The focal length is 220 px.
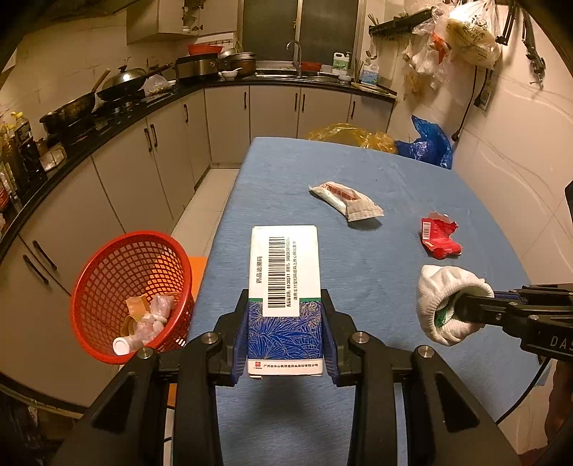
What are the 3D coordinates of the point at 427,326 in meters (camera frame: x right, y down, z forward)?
(0.101, 0.062, 0.124)

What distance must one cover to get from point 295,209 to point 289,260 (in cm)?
26.0

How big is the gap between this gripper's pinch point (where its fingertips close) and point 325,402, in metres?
0.135

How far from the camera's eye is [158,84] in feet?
3.552

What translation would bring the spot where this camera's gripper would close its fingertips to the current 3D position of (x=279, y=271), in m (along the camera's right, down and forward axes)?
(-0.002, -0.018, -0.024)

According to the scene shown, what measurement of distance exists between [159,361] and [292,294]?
0.219 ft

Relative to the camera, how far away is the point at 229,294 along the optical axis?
0.806ft

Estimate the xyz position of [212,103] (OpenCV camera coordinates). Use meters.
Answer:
(-0.558, -1.039, 1.397)

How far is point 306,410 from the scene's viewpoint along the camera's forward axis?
6.36 inches

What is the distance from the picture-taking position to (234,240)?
0.304m

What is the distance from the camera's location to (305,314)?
9.8 cm

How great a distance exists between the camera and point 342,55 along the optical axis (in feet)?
4.798

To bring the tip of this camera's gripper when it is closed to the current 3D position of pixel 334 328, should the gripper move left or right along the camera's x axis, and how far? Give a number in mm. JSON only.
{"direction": "right", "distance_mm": 21}

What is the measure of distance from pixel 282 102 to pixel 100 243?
1.447m

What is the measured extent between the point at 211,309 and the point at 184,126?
1.385 m

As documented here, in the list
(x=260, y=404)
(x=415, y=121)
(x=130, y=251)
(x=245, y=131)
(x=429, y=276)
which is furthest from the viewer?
(x=245, y=131)

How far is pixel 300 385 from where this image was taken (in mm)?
180

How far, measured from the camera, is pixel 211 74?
1.280 m

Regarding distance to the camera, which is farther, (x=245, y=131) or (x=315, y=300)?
(x=245, y=131)

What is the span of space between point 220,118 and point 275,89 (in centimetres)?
49.3

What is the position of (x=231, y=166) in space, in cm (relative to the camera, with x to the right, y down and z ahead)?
(-47.0, -63.0, 183.6)

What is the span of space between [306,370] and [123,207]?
1.008 m

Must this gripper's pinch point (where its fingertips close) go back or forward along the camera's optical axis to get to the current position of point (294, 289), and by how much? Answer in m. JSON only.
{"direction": "back", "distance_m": 0.028}

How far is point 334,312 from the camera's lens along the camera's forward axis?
0.312ft

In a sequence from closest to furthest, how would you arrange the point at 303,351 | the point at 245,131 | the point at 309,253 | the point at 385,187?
the point at 303,351 → the point at 309,253 → the point at 385,187 → the point at 245,131

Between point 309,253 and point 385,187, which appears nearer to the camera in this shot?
point 309,253

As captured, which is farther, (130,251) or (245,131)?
(245,131)
